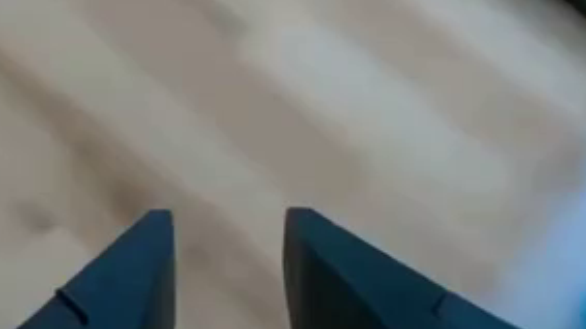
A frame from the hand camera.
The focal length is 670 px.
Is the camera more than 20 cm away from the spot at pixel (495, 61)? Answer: yes
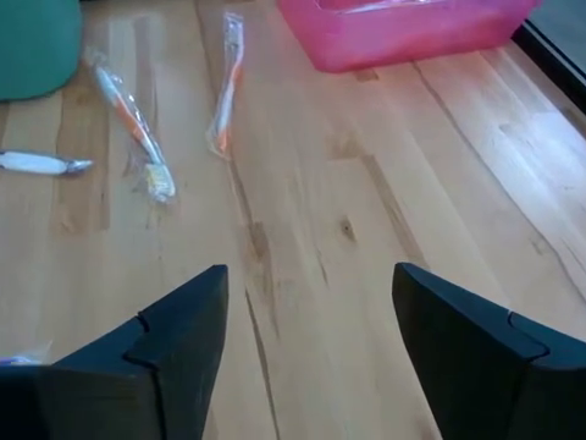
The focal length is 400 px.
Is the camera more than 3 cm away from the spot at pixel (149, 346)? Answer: yes
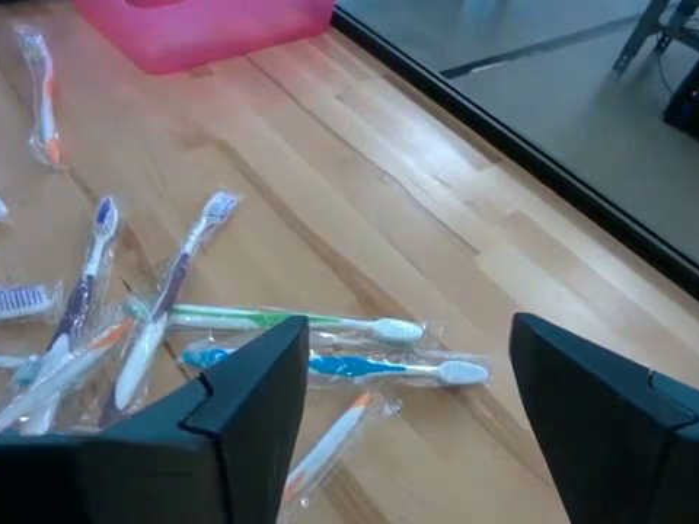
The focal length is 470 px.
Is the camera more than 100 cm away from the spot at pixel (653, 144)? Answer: yes
